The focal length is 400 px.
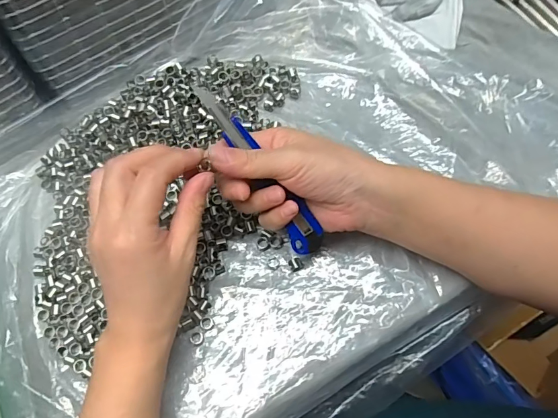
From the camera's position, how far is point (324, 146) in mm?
277

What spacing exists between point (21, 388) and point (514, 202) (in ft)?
1.261

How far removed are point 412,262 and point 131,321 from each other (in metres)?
0.226

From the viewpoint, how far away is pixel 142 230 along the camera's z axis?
220 millimetres

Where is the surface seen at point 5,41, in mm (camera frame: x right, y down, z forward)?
(-209, -128, 296)

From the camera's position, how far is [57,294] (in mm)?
312

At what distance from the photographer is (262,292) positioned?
327mm

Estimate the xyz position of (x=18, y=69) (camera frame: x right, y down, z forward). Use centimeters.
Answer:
(-21.3, -11.4, 31.5)

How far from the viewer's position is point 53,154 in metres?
0.360

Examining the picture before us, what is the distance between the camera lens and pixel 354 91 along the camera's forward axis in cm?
39.7

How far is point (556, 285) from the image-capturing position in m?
0.290

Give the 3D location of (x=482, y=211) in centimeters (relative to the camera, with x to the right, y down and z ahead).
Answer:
(13.8, 0.3, 29.2)

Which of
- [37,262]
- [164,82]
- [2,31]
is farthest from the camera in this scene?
[164,82]

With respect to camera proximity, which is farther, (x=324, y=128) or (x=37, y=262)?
(x=324, y=128)

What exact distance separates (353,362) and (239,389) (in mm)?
90

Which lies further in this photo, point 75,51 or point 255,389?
point 75,51

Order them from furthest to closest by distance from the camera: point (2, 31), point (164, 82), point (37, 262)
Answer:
point (164, 82) > point (37, 262) > point (2, 31)

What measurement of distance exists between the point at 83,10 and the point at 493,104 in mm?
352

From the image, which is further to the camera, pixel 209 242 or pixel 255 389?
pixel 209 242

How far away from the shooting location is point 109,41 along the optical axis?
35.2 centimetres

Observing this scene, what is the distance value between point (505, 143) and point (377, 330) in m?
0.196

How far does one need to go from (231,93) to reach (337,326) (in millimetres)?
232

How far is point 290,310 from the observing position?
1.056ft
